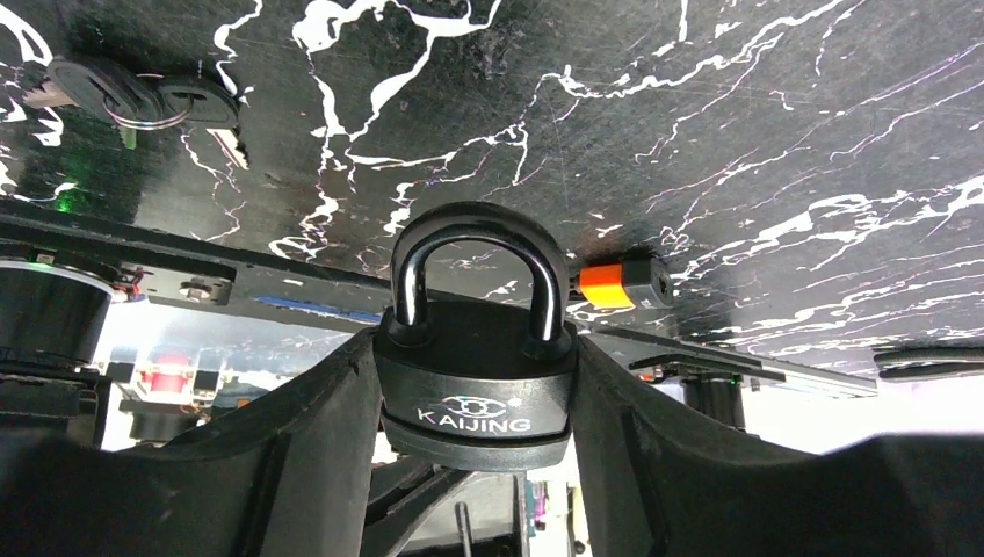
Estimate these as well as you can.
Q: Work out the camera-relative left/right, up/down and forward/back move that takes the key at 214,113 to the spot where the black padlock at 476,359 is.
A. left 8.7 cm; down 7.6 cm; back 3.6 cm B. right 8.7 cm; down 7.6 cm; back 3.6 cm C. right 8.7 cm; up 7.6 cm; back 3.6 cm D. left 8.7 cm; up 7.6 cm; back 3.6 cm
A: B. right 8.7 cm; down 7.6 cm; back 3.6 cm
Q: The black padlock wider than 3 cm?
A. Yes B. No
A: A. Yes
